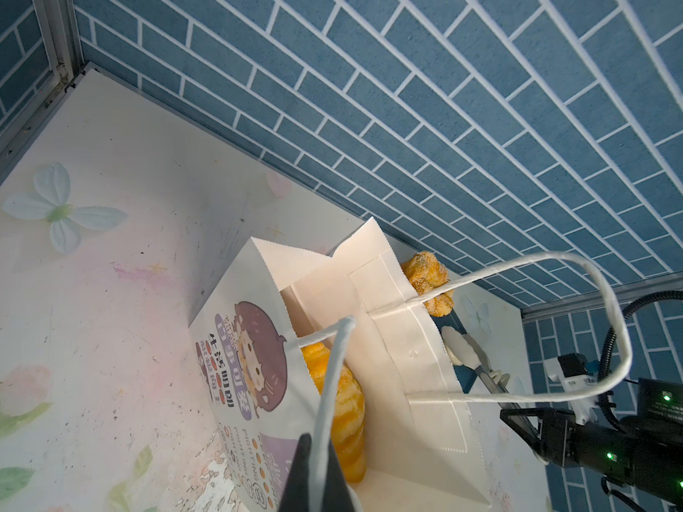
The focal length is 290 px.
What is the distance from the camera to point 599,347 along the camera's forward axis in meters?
0.797

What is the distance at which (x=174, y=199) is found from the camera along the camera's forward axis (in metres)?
0.427

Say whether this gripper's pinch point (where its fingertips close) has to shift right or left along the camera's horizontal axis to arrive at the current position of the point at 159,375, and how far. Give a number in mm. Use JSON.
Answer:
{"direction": "left", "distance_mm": 218}

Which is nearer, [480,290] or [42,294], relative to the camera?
[42,294]

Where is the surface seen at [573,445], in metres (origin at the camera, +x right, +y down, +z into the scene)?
(0.302, 0.234, 0.393)

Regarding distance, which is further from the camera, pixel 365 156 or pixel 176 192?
pixel 365 156

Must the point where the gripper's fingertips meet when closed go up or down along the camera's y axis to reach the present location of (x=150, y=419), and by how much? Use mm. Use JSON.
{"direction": "down", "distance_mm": 123}

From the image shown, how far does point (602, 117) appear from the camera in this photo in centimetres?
46.6

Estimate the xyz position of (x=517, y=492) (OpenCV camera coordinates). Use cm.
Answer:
(39.1, 49.6, 65.0)

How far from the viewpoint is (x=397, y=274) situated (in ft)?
0.718

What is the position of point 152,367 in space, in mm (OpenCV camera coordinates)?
(-237, 130, 328)

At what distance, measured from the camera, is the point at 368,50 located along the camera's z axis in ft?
1.375

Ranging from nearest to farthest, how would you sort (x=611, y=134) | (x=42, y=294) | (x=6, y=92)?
(x=42, y=294), (x=6, y=92), (x=611, y=134)

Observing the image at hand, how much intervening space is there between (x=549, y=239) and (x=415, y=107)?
0.444 metres

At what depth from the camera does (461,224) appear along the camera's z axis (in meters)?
0.676

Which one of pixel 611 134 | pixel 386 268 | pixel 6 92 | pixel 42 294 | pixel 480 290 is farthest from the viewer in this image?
pixel 480 290

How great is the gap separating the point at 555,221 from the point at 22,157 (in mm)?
896

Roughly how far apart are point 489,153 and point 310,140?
30.9cm

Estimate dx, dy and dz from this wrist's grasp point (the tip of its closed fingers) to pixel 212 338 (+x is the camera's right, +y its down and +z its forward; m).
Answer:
(-0.121, 0.021, 0.183)

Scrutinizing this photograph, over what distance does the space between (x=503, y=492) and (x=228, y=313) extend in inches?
29.04

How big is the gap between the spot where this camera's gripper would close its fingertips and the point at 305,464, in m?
0.017

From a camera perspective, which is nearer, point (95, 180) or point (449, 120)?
point (95, 180)

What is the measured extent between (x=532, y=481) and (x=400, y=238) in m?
0.625

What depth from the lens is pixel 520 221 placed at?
65.2cm

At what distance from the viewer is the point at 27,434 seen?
9.70 inches

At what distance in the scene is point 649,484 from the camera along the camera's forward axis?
335 millimetres

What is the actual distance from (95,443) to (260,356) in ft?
0.876
